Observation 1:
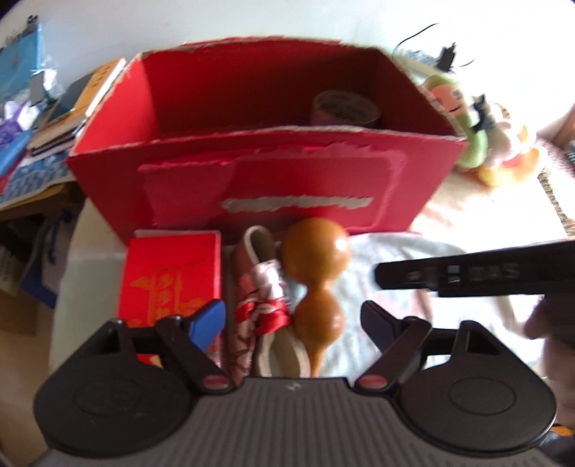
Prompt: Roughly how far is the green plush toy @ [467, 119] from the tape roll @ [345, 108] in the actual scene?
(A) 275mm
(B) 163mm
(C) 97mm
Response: (B) 163mm

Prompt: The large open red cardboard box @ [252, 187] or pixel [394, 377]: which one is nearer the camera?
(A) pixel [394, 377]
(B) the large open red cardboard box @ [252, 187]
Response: (A) pixel [394, 377]

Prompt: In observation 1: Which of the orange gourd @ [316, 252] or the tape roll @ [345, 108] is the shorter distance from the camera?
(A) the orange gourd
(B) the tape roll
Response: (A) the orange gourd

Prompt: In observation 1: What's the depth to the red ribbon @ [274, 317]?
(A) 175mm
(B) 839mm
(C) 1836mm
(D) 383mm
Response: (A) 175mm

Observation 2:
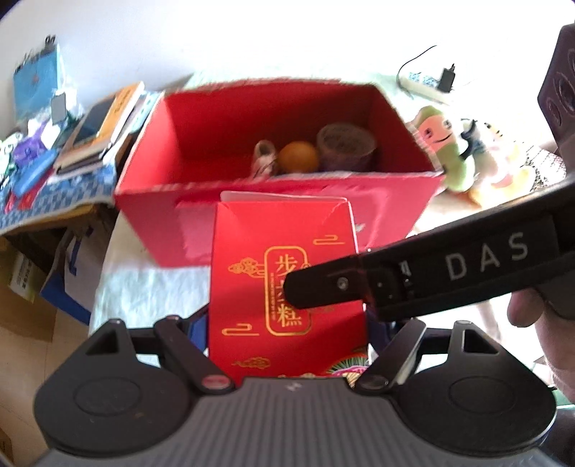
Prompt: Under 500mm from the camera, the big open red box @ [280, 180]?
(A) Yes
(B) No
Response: (A) Yes

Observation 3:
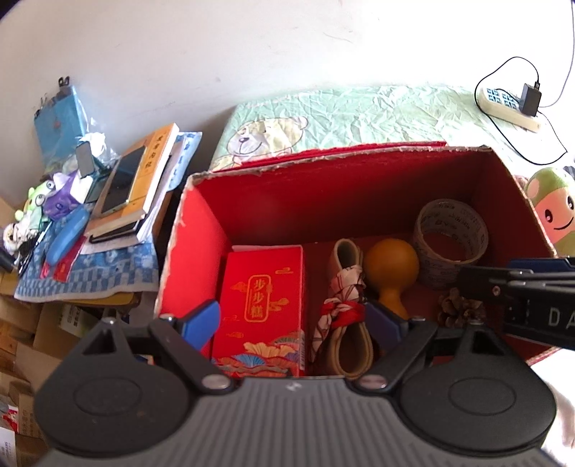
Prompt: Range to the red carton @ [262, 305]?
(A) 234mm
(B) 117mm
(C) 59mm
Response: (A) 234mm

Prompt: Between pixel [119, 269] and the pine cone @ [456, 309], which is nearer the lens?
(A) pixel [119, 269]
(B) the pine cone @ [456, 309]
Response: (B) the pine cone @ [456, 309]

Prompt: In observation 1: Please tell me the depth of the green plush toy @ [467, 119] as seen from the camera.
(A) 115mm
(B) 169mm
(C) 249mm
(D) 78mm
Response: (C) 249mm

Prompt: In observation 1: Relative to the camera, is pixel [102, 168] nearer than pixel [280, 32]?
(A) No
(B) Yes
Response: (B) Yes

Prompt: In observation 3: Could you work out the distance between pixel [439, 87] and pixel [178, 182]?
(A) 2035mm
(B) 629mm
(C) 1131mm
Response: (B) 629mm

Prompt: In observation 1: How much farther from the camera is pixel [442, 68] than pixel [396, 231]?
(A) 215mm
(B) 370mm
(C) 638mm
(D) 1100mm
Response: (A) 215mm

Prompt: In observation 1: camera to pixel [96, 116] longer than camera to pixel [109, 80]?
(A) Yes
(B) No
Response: (B) No

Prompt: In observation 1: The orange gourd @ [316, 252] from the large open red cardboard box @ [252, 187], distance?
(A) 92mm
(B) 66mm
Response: (B) 66mm

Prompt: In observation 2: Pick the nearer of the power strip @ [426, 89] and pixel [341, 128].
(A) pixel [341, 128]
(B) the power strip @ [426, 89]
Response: (A) pixel [341, 128]

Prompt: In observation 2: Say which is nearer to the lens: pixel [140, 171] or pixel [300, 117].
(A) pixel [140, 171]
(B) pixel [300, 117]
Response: (A) pixel [140, 171]

